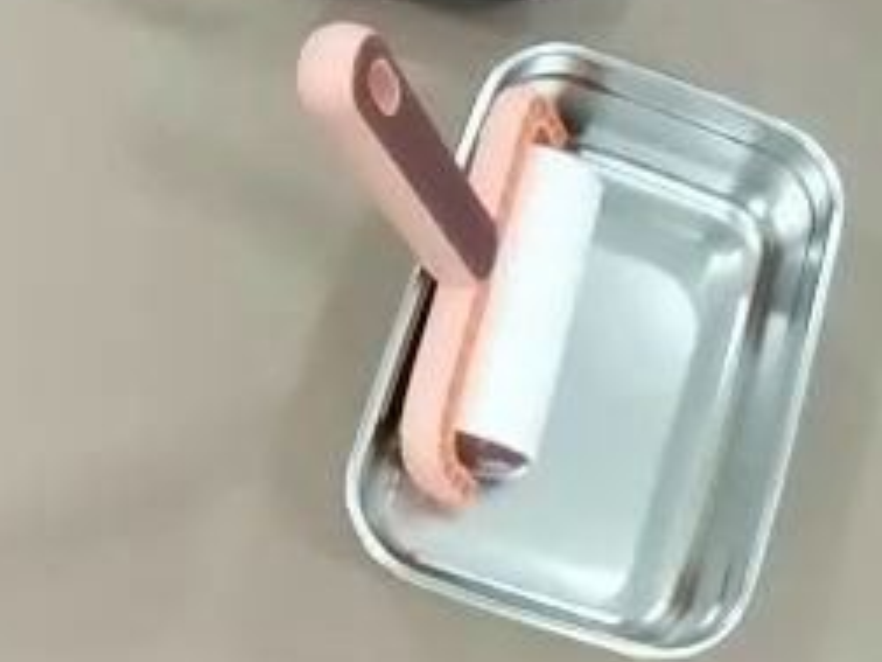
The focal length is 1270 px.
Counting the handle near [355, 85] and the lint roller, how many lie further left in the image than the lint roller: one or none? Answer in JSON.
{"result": "one"}

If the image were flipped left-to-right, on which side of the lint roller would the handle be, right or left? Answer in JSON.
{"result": "right"}

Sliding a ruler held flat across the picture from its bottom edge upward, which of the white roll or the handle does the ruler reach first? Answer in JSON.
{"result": "the white roll"}

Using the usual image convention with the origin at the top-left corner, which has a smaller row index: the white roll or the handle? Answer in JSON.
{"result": "the handle"}

